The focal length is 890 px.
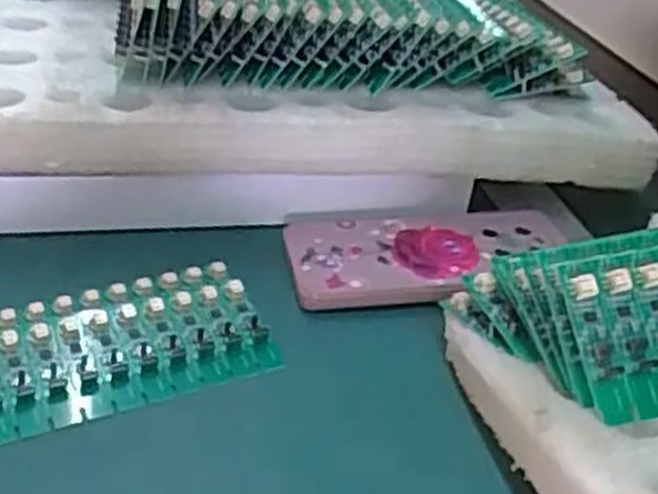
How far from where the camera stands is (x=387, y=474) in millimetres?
385

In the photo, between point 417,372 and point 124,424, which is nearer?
point 124,424

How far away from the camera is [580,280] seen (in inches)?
13.33

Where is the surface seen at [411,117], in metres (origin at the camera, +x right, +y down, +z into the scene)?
(0.046, -0.073, 0.502)

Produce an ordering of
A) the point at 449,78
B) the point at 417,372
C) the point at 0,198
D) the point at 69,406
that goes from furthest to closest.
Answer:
the point at 449,78
the point at 0,198
the point at 417,372
the point at 69,406

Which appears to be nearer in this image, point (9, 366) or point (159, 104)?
point (9, 366)

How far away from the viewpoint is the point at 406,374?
43.1cm

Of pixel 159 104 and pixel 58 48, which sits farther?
pixel 58 48

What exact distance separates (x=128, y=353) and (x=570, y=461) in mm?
200

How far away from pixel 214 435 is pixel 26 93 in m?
0.225

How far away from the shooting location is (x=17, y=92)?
0.484 metres

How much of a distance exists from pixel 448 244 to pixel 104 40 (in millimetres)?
254

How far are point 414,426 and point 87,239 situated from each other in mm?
222

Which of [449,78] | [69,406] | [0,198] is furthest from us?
[449,78]

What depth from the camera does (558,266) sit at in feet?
1.152

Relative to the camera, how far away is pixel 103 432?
381mm

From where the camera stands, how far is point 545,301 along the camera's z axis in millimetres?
363

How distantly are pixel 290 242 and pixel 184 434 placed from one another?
14.9 centimetres

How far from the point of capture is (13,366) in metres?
0.392

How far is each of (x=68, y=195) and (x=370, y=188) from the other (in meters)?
0.169

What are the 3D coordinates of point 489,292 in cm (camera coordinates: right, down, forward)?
(7.3, 2.1, 41.0)

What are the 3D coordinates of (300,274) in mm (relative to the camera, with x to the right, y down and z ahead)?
(-16, 15, 479)

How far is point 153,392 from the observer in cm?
40.1
